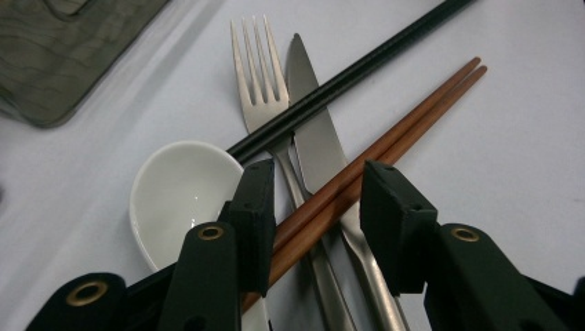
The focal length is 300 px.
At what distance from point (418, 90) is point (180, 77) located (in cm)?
12.5

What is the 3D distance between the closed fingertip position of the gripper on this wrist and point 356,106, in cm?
5.7

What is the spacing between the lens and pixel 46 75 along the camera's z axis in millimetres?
120

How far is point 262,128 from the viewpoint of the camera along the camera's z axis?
0.128m

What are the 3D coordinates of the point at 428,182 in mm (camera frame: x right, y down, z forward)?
(60, 8, 132)

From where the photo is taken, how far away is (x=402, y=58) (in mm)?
170

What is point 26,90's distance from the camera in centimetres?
11.6

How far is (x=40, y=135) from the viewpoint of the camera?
0.132m

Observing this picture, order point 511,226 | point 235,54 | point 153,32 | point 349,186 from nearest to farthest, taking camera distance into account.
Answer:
1. point 349,186
2. point 511,226
3. point 235,54
4. point 153,32

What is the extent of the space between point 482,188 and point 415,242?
86 millimetres

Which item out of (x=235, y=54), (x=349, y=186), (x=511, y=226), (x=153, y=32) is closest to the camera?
(x=349, y=186)

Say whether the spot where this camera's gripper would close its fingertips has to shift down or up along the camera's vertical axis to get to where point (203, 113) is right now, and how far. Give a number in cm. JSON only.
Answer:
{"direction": "up", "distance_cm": 3.2}

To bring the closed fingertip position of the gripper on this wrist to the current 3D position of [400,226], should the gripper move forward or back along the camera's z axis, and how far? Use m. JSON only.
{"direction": "back", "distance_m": 0.046}

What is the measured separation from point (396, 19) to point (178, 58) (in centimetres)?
13.4

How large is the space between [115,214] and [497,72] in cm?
20.6

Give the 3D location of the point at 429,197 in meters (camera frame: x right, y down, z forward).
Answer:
(0.059, 0.014, 0.128)

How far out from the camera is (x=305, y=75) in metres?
0.150

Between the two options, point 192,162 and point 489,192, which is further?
point 489,192

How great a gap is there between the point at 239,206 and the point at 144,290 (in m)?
0.025

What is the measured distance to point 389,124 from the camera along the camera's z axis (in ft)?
0.479

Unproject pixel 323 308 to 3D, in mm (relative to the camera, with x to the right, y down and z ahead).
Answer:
(10, 48, 100)

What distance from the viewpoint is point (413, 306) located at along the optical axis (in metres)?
0.106

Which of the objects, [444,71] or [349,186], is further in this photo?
[444,71]

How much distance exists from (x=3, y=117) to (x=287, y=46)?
14.1 cm

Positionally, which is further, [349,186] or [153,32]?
[153,32]

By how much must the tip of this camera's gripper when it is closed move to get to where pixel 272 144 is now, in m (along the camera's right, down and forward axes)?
(-0.018, -0.017, 0.016)

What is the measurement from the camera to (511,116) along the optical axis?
0.503 feet
